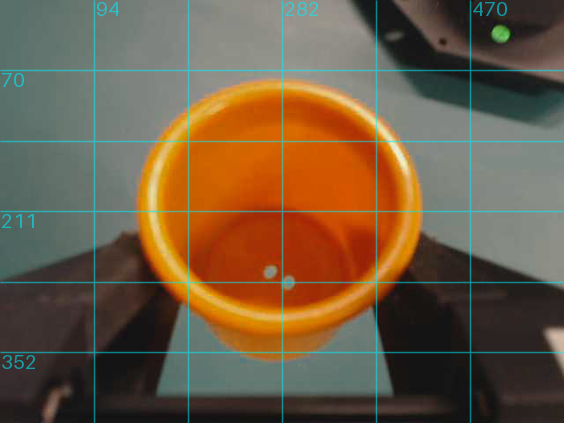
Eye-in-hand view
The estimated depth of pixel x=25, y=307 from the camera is 9 cm.
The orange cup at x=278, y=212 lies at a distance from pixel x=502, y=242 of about 18 cm.
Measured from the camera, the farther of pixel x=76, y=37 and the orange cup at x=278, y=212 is pixel x=76, y=37.
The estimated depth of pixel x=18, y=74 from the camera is 31 cm.
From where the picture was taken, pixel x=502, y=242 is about 29 cm away.
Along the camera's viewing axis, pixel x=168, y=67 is 31 cm out.
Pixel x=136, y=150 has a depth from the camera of 29 cm.
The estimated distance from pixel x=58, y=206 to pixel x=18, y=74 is 8 cm.
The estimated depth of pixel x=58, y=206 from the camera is 28 cm.
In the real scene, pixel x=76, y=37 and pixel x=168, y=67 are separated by 6 cm, point to point.
